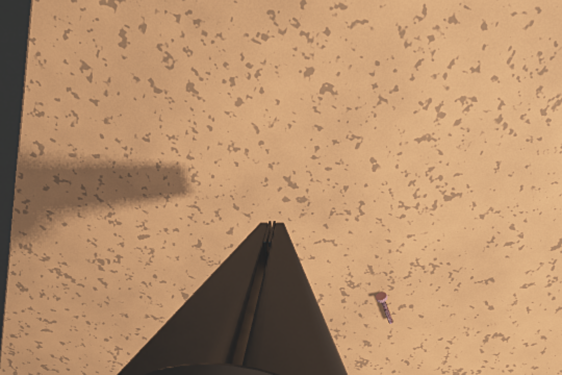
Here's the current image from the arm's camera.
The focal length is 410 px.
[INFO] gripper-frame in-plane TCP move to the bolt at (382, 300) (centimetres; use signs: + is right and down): [+5, +8]
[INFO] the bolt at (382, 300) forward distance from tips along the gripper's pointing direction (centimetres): 4
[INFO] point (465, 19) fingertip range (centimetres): 13
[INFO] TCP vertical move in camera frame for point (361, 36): up
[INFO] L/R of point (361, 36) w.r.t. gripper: right
